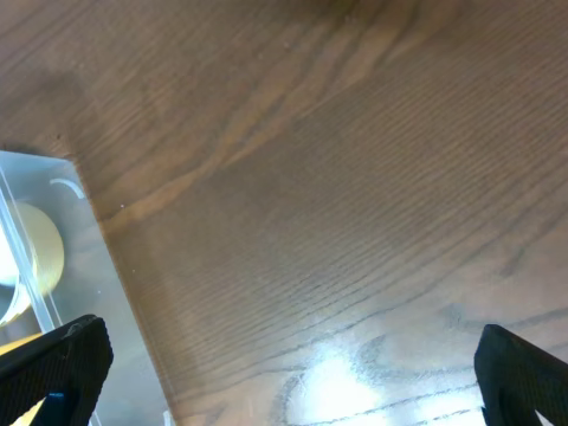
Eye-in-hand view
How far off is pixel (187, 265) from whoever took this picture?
342 mm
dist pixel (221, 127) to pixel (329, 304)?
171 mm
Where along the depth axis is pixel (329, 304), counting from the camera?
312 mm
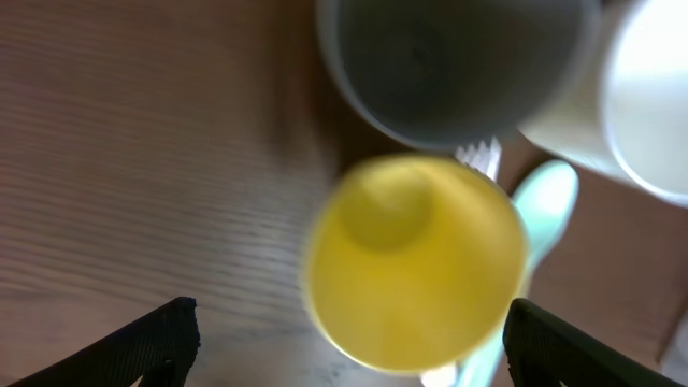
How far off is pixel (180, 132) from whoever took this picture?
182 mm
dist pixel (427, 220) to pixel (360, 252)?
41 mm
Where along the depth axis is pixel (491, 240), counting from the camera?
138 mm
